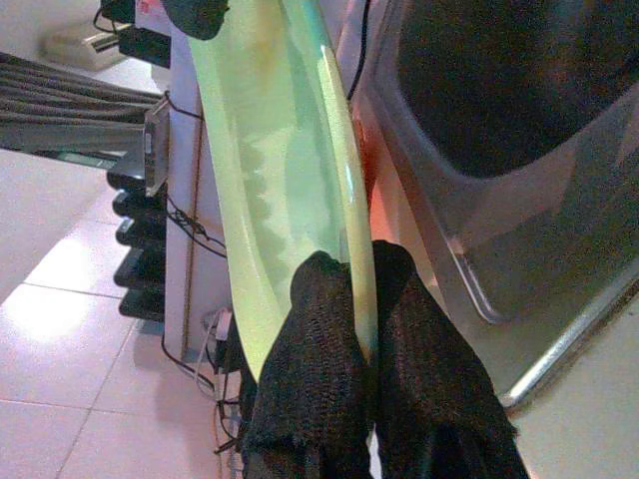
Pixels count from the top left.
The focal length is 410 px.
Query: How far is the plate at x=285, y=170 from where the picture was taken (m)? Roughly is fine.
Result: ~0.19 m.
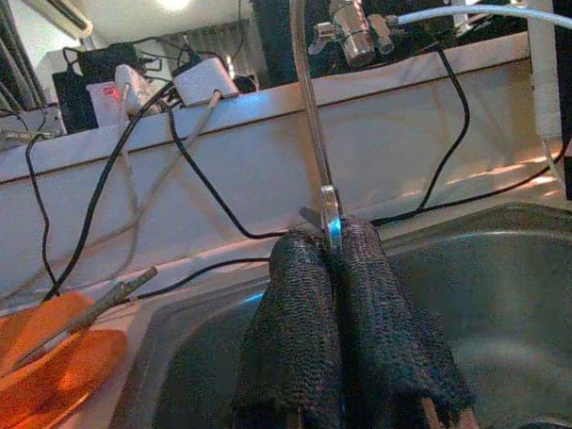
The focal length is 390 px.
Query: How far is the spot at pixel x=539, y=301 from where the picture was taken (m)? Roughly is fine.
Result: ~0.47 m.
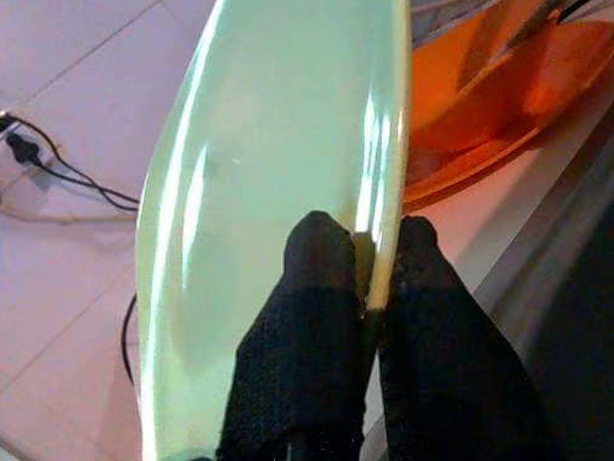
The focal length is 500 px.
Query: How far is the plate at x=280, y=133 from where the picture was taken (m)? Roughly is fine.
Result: ~0.17 m.
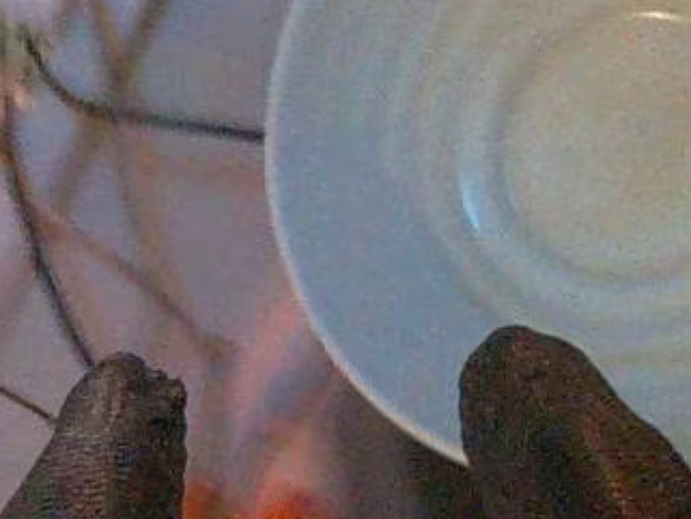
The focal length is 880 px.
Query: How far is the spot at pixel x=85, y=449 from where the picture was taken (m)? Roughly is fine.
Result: ~0.08 m.
